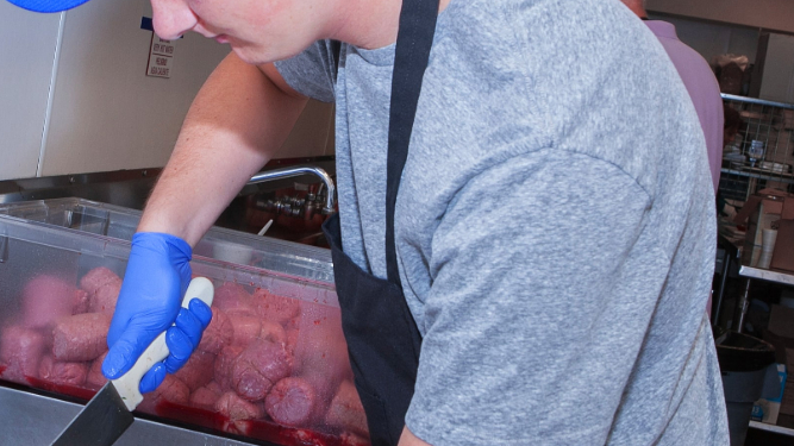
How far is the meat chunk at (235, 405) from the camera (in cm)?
183.9
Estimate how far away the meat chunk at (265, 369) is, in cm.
181.9
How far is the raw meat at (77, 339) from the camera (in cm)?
187.4
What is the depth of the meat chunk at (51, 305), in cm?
193.0
